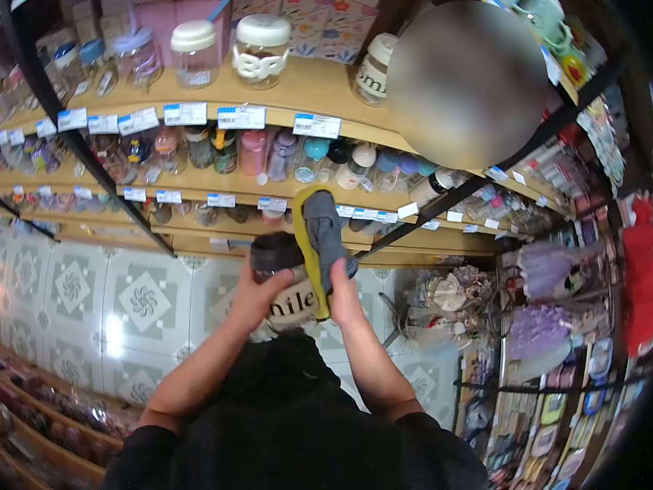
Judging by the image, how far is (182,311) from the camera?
3.791 feet

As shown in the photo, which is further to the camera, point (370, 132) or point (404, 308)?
point (404, 308)

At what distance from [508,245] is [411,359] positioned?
3.168ft

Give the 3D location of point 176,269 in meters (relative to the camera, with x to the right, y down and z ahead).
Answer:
(-0.823, 0.147, 1.205)

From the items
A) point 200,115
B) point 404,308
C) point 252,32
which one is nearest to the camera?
point 252,32

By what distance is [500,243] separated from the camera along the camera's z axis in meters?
1.310

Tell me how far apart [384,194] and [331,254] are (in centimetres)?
52.3

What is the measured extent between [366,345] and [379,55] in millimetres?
461

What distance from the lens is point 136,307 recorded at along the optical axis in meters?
1.051

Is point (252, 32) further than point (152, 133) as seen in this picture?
No

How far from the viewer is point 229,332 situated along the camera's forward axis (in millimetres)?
301

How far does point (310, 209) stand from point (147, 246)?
1333 millimetres

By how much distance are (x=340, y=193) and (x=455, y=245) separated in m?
0.968

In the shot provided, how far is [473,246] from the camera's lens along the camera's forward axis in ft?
4.332

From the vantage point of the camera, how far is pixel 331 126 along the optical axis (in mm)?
395

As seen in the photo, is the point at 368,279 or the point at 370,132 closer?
the point at 370,132

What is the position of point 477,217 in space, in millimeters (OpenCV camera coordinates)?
(616, -100, 879)

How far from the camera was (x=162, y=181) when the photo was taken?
560 mm

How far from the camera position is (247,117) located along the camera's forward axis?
35.0 centimetres

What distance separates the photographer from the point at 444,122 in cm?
46.9

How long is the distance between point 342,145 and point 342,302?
432mm

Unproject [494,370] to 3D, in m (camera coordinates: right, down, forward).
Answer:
(1.155, 0.848, 1.251)

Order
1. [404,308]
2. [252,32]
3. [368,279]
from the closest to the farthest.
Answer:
[252,32]
[404,308]
[368,279]
